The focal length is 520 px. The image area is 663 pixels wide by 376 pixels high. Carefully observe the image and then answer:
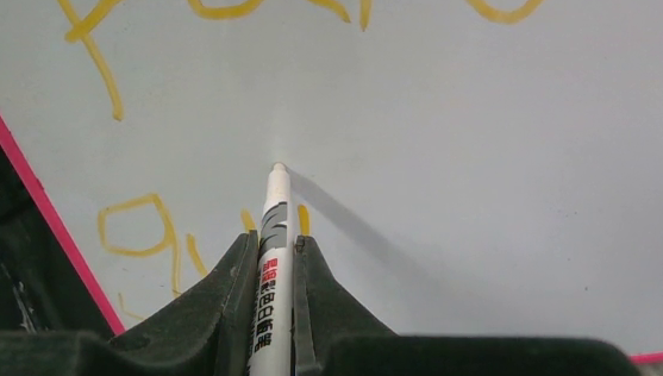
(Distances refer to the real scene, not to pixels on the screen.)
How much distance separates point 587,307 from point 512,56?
132mm

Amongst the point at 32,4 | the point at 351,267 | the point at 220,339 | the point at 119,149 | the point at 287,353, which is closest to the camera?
the point at 220,339

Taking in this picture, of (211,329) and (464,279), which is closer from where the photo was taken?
(211,329)

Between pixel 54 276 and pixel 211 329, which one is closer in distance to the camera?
pixel 211 329

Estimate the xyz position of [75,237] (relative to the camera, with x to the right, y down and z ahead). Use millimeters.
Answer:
(-103, 20, 201)

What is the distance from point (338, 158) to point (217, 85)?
51 millimetres

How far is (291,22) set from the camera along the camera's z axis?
158mm

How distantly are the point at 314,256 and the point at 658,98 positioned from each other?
136mm

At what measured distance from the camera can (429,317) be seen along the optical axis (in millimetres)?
238

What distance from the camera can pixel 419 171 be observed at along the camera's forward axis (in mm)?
193

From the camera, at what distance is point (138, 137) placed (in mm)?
178

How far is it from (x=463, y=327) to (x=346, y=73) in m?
0.14

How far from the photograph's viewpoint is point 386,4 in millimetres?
157

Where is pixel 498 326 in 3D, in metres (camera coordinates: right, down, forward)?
(0.076, 0.064, 0.244)

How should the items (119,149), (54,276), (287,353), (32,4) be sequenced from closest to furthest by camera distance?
1. (287,353)
2. (32,4)
3. (119,149)
4. (54,276)

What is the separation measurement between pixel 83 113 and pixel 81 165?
2.2cm

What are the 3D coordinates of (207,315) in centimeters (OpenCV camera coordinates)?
(-2.1, 2.2, 8.7)

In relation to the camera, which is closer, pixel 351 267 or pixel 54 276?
pixel 351 267

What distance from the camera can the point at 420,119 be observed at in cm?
18.1

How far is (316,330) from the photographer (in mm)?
82

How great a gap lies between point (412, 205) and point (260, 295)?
9.7cm

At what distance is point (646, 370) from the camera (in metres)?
0.28

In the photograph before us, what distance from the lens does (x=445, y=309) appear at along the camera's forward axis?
23.7 centimetres
